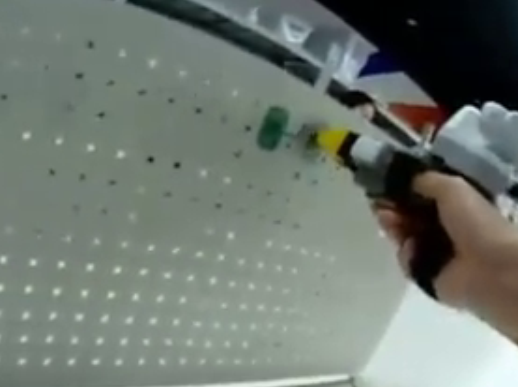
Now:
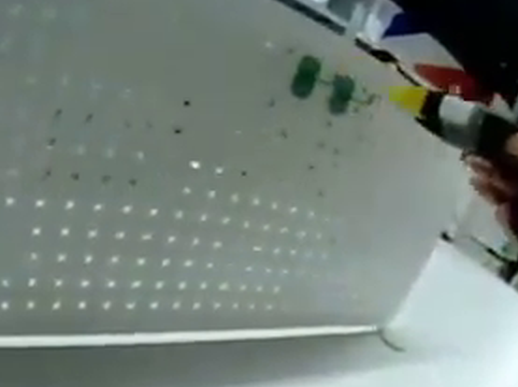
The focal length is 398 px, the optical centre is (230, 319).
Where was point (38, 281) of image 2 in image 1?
[3, 336]
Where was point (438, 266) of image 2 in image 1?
[410, 310]
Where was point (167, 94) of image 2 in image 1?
[133, 149]
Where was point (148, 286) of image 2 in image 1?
[113, 343]
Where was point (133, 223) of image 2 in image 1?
[98, 280]
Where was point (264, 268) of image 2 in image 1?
[232, 323]
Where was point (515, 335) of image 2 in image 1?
[490, 373]
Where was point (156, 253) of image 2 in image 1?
[121, 309]
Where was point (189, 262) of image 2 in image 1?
[155, 319]
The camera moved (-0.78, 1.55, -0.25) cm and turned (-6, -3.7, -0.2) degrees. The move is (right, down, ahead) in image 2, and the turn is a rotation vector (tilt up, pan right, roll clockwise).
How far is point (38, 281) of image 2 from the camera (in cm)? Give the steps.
In image 1: (3, 336)
Lens distortion: too large to triangulate
Depth by eye ~ 33.3 cm
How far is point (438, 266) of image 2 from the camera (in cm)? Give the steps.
In image 1: (410, 310)
Lens distortion: too large to triangulate
Depth by eye ~ 129.9 cm
